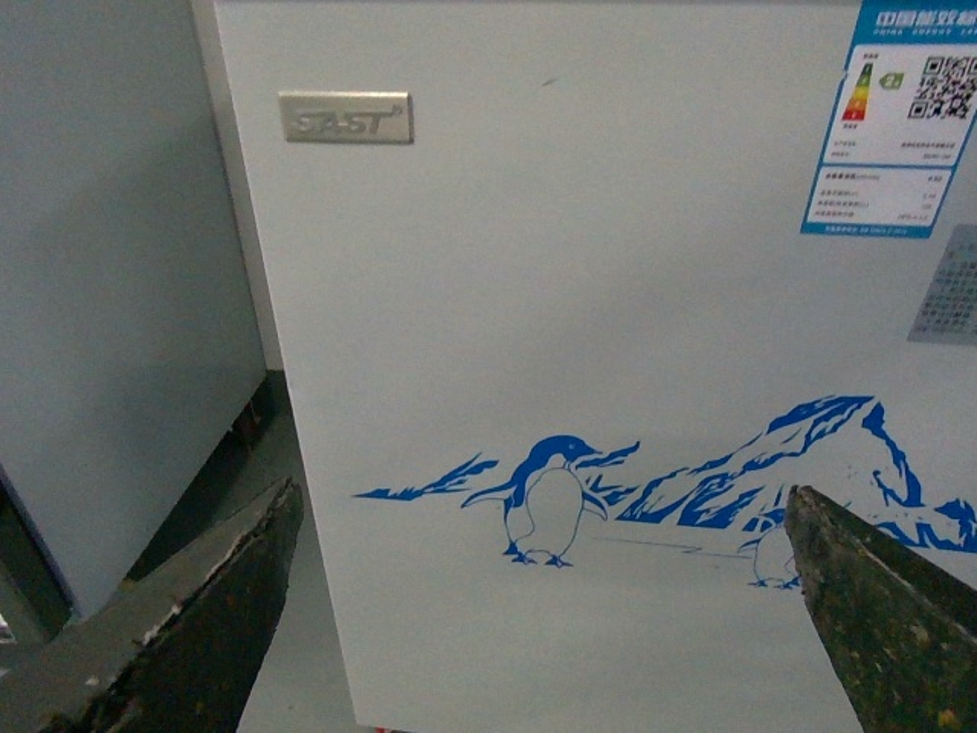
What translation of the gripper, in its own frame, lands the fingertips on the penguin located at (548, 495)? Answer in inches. right by 1.4, then down by 8.7, then forward by 10.0
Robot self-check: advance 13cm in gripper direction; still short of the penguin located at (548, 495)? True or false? true
